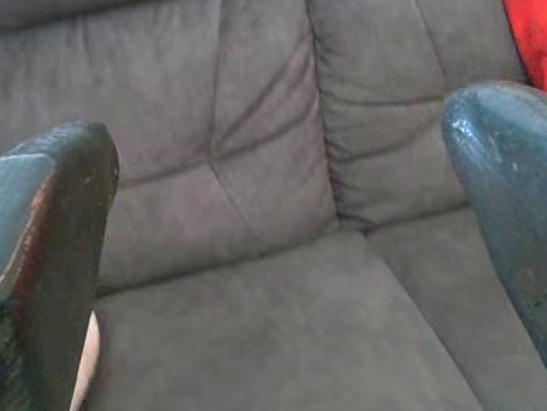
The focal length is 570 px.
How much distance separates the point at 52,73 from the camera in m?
0.58

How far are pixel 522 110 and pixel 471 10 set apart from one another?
629mm

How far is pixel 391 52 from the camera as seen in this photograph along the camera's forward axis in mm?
650

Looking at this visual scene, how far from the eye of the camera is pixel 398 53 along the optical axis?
651 millimetres

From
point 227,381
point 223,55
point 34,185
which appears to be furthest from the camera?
point 223,55

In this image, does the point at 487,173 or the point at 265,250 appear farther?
the point at 265,250

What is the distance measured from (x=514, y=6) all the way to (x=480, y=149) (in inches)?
24.88

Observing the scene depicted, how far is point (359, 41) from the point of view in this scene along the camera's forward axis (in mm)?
646

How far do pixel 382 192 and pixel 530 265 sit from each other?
24.47 inches

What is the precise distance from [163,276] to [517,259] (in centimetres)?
59.2

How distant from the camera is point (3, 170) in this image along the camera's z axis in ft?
0.23

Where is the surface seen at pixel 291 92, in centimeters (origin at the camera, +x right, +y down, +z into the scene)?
(2.0, -13.3, 65.0)

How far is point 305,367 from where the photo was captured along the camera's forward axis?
526 millimetres

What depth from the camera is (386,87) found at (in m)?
0.66

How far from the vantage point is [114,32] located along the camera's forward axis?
0.59m

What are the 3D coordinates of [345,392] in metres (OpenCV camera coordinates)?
(0.060, 0.157, 0.502)

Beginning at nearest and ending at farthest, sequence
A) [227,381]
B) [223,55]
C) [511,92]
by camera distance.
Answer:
[511,92]
[227,381]
[223,55]

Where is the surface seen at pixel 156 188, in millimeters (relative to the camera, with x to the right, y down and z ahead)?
(-133, -20, 626)

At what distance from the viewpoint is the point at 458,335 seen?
1.819 ft

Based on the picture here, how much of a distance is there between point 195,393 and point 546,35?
20.18 inches

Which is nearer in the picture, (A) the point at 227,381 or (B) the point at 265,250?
(A) the point at 227,381

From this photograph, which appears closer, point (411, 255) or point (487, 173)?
point (487, 173)

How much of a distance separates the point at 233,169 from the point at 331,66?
0.552 ft
